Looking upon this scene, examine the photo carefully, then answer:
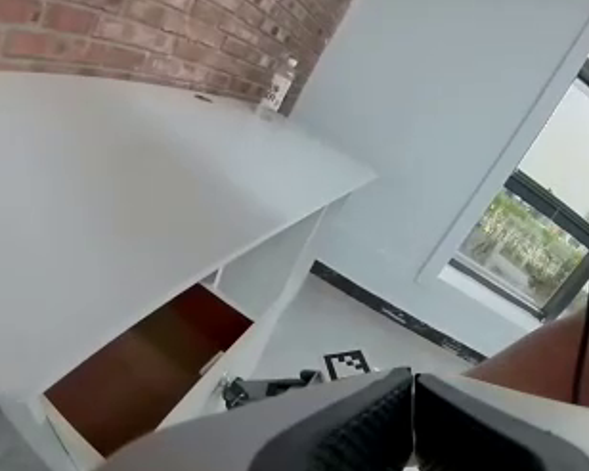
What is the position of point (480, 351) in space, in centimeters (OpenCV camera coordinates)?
(109.6, 74.9, 145.1)

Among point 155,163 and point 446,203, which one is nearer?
point 155,163

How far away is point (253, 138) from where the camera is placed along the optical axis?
2.520 feet

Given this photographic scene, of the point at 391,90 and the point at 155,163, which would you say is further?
the point at 391,90

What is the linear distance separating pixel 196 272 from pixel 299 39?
4.121ft

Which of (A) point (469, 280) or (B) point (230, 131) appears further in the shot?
(A) point (469, 280)

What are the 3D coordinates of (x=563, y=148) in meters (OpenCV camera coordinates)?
(1.609, -0.580, 1.222)

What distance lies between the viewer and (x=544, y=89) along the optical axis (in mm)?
943

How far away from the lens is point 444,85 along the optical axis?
1170mm

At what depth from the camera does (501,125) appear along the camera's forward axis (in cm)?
109.3

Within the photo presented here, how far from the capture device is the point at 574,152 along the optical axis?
119.1cm

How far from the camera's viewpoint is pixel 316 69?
4.706 ft

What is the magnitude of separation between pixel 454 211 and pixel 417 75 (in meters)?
0.724

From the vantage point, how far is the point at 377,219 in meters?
1.504

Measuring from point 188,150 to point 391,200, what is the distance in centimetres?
114.1

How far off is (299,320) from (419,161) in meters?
0.984

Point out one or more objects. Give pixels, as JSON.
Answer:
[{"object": "open drawer", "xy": [146, 368]}]

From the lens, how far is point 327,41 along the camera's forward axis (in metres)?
1.355
